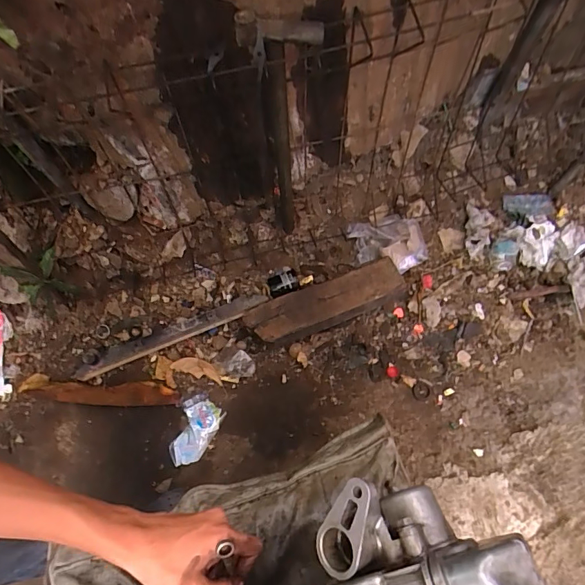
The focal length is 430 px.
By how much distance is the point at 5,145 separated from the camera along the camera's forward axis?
33.61 inches

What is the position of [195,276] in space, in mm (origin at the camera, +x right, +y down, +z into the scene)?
(-284, -43, 1242)

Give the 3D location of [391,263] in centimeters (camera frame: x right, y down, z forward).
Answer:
(26.7, -7.5, 119.1)

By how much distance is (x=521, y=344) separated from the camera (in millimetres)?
1217

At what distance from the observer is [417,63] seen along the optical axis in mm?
913

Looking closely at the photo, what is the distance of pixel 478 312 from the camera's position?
1.248 m

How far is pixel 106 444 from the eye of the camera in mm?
1091

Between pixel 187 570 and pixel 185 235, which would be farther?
pixel 185 235

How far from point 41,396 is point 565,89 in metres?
1.609

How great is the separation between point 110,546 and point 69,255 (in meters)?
0.924

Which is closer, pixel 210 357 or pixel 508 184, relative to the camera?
pixel 210 357

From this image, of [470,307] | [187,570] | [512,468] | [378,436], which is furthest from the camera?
[470,307]

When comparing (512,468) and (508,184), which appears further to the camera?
(508,184)

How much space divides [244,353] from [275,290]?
0.198 metres

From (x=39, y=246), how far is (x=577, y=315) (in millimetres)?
1486

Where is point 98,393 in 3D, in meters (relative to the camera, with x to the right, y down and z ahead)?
(-0.520, 0.271, 1.104)

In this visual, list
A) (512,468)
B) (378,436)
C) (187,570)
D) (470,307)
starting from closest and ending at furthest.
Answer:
(187,570), (378,436), (512,468), (470,307)

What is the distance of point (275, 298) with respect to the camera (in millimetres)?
1190

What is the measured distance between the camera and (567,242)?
1.308m

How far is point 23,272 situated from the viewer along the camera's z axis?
101.2 centimetres

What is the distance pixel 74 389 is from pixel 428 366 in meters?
0.959

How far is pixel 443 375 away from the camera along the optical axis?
1178 mm

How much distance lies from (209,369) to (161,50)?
744mm
